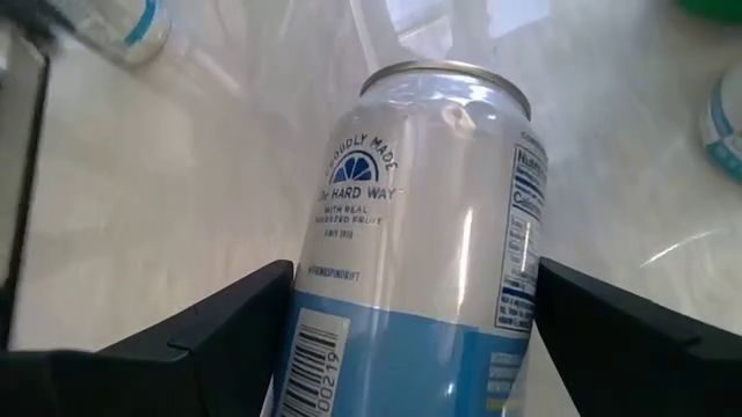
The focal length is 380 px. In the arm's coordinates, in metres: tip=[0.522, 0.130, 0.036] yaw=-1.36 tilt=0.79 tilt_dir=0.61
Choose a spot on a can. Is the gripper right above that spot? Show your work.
Can: at (410, 314)
Going straight down, the gripper lands at: (413, 273)
Error right in the image ≈ 0.008 m
Error up in the image ≈ -0.014 m
Image right, in the arm's axes = (cos(yaw), sin(yaw)) = (cos(-1.36), sin(-1.36)) = (0.209, -0.978)
Image up, in the arm's axes = (-sin(yaw), cos(yaw)) = (0.978, 0.209)
Move = error right · image right + error up · image up = 0.008 · (0.209, -0.978) + (-0.014) · (0.978, 0.209) = (-0.012, -0.011) m
Target = tip + move = (0.522, 0.130) + (-0.012, -0.011) = (0.510, 0.119) m
Distance to move = √((-0.012)² + (-0.011)²) = 0.016 m
Lined up (within 0.02 m)? 0.016 < 0.02, so yes
